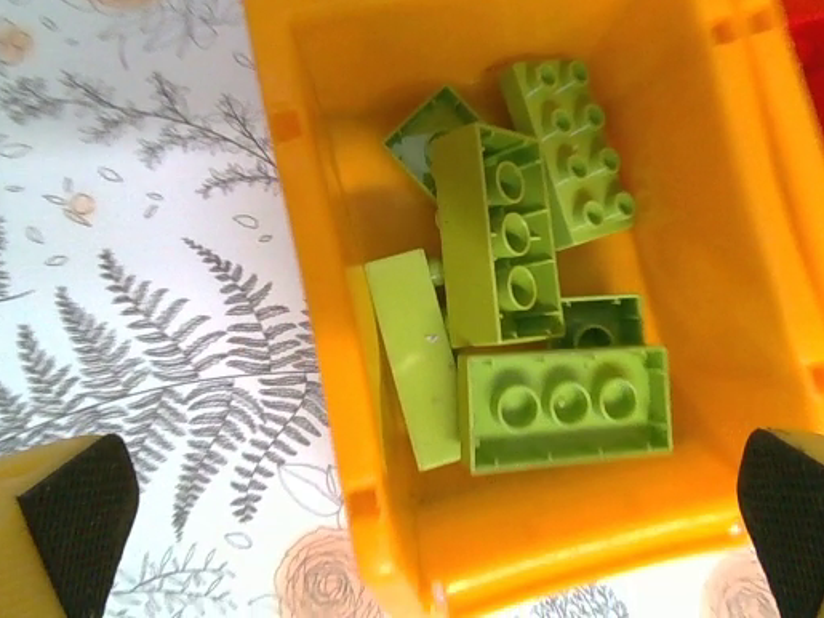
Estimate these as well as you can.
Does the lime green lego at (548,93) appear to the left or to the right of the lime green brick at (408,314) in the frame? Format: JSON
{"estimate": "right"}
Estimate the width of the lime green brick at (408,314): is it below 4 cm? Format: JSON
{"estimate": true}
In this photo, which way must the lime green brick at (408,314) travel vertically to reach the lime green lego at (548,93): up or down? Format: JSON
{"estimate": "up"}
